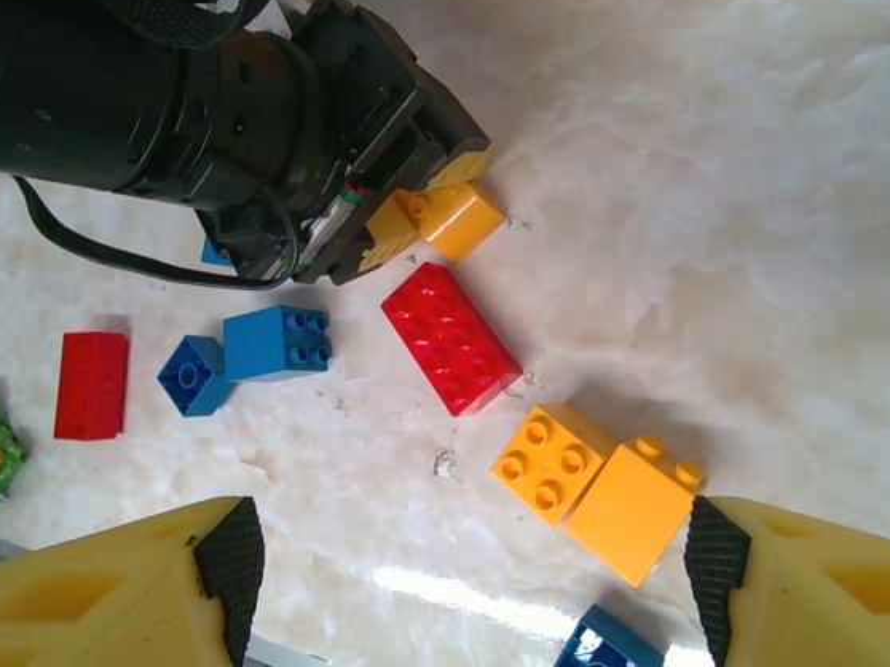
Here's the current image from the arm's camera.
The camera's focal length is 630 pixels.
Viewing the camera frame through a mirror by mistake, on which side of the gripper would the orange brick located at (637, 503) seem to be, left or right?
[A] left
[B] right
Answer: [A] left
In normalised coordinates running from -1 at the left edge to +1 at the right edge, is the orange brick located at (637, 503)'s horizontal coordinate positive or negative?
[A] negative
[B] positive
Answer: [B] positive
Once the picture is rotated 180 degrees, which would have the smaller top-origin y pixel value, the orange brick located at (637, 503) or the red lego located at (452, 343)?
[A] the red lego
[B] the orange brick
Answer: [B] the orange brick
